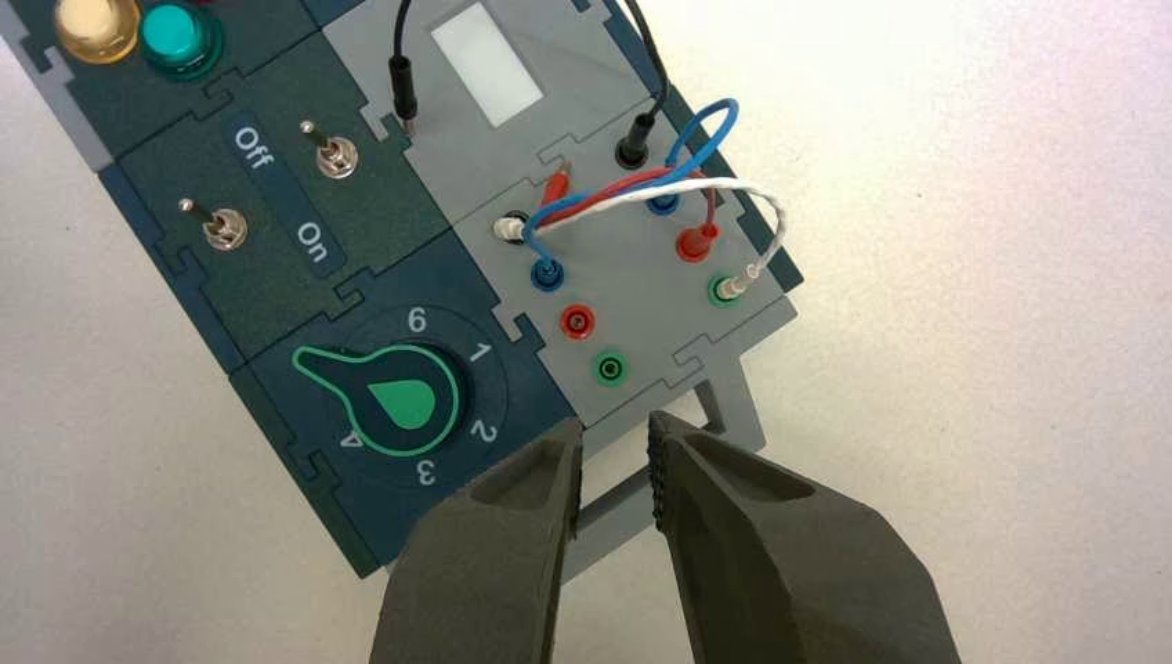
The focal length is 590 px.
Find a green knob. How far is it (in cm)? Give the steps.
Pixel: (394, 394)
Edges: (377, 352), (380, 452)
Size in the image = √((380 - 377)² + (452 - 352)²) = 100 px
Real size ≈ 3.7 cm
Distance = focal length × real size / size in the image = 590 × 3.7 / 100 = 21.8 cm
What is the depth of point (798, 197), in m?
0.329
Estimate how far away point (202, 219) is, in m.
0.237
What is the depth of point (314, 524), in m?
0.320
